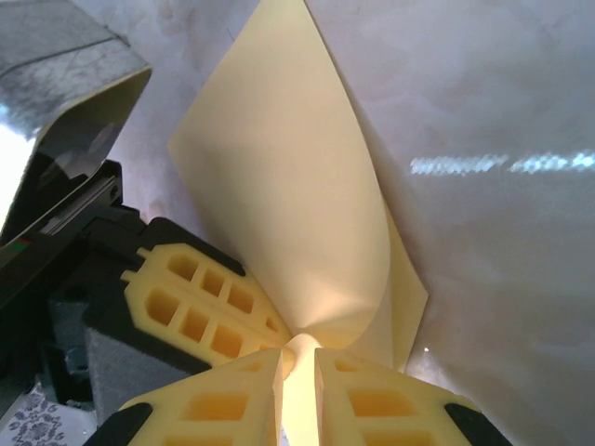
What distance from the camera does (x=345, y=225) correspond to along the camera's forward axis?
0.343ft

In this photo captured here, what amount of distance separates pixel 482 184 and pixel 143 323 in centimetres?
9.2

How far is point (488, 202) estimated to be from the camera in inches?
2.96

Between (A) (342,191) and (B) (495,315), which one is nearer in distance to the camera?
(B) (495,315)

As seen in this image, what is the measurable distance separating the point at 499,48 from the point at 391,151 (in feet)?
0.10

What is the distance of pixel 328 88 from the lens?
0.10 m

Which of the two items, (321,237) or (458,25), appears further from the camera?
(321,237)

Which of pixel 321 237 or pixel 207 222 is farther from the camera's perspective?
pixel 207 222

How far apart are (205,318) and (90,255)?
1.58 inches

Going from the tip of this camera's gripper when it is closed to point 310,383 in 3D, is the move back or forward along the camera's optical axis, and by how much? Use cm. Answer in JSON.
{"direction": "forward", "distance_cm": 2.9}

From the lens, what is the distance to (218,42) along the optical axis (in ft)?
0.43

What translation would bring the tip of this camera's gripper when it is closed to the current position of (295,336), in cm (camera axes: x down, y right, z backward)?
(0.3, -0.2, -3.5)

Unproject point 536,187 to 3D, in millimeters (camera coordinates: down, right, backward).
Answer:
(-8, 45, -68)

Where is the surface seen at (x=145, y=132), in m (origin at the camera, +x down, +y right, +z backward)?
(-0.050, -0.081, -0.194)

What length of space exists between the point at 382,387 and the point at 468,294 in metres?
0.03

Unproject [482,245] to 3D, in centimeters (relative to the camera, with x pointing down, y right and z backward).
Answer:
(0.4, 4.0, -7.8)

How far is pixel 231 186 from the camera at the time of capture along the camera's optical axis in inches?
5.65

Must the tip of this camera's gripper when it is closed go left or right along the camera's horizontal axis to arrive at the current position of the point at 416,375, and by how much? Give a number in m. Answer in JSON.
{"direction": "right", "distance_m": 0.031}

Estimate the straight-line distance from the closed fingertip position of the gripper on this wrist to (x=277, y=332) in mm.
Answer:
37

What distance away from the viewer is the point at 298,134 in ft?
0.36

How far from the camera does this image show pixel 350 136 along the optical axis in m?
0.10

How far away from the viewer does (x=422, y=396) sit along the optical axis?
65mm

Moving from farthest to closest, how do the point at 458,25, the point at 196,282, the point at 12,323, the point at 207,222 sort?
the point at 207,222
the point at 196,282
the point at 12,323
the point at 458,25

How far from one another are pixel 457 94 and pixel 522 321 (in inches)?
1.93

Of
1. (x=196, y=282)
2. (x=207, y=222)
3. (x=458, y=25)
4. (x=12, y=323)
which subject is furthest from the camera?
(x=207, y=222)

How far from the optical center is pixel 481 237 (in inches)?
3.06

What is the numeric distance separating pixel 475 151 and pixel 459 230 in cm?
1.7
